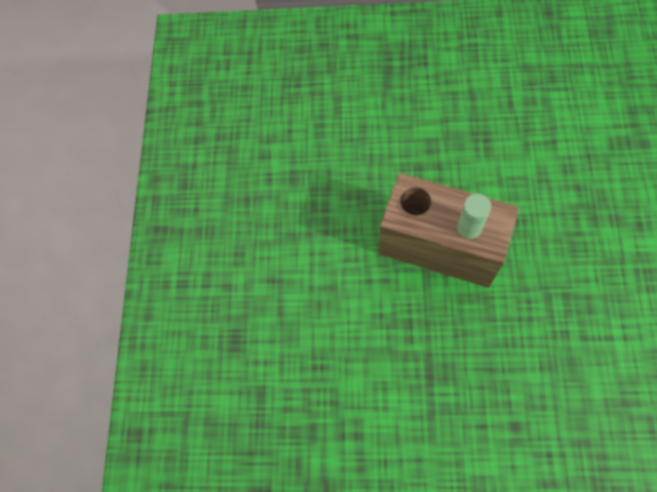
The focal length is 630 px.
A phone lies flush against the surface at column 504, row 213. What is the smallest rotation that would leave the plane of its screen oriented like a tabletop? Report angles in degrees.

0

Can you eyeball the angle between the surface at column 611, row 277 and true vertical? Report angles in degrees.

90

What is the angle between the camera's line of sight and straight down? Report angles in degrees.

21

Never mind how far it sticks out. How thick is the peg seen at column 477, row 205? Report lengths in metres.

0.012

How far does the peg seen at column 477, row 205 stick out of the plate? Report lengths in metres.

0.026

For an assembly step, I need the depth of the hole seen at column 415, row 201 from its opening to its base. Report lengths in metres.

0.029

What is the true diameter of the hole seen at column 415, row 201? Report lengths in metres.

0.016

